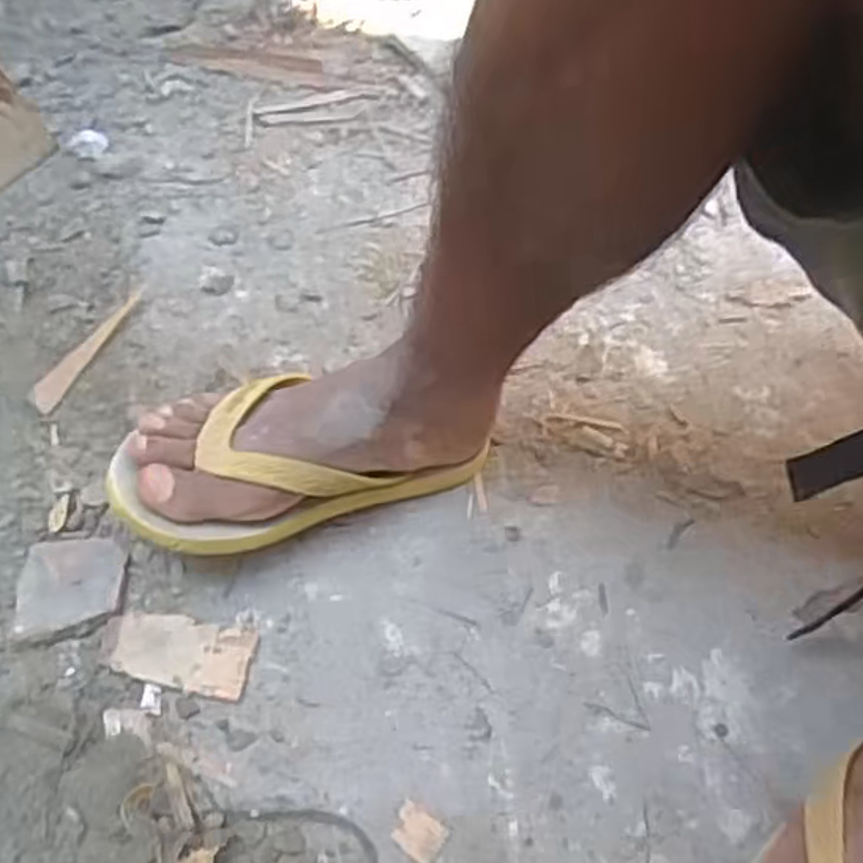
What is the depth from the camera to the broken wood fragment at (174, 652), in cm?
51.6
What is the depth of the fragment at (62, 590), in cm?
52.7
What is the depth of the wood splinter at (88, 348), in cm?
61.2
